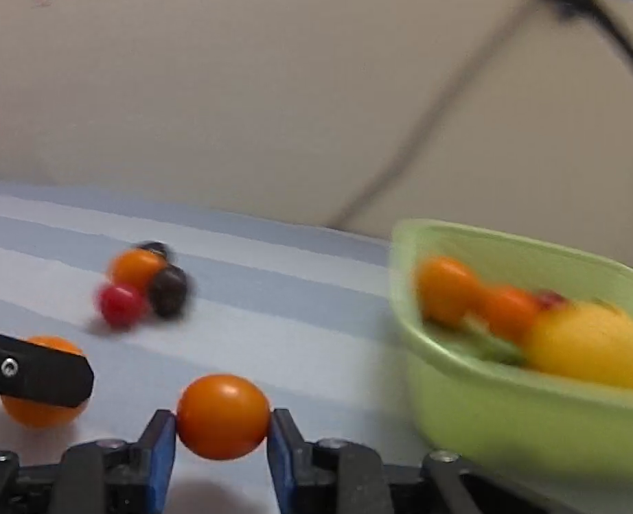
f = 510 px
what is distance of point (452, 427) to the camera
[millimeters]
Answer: 182 millimeters
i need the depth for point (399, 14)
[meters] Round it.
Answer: 0.39 meters
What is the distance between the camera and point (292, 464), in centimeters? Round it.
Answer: 10 centimeters
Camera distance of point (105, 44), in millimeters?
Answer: 448 millimeters
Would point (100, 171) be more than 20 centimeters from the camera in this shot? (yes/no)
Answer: yes
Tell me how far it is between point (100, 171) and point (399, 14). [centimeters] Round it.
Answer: 34 centimeters
